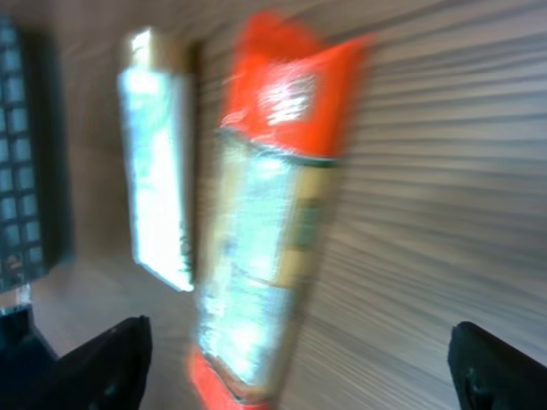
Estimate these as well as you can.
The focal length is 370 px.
Prompt: depth of point (29, 210)
Give it in centimeters.
Response: 52.1 cm

Prompt: Given point (414, 140) and point (117, 346), return the one closer to the camera.
Response: point (117, 346)

Prompt: Guess how far point (362, 21) is from the lens. Give it in centimeters.
Response: 19.2 cm

Prompt: Need the farther of point (429, 24) and point (222, 206) from the camera.
Response: point (222, 206)

Prompt: Give an estimate of the distance between point (362, 21) and point (414, 140). Give it in centimeters.
Response: 7.0 cm

Prompt: Please give distance of point (222, 206) from point (429, 24). Give it in centimeters.
Response: 15.3 cm

Prompt: depth from camera for point (509, 63)
Give it in centimeters.
Response: 14.8 cm

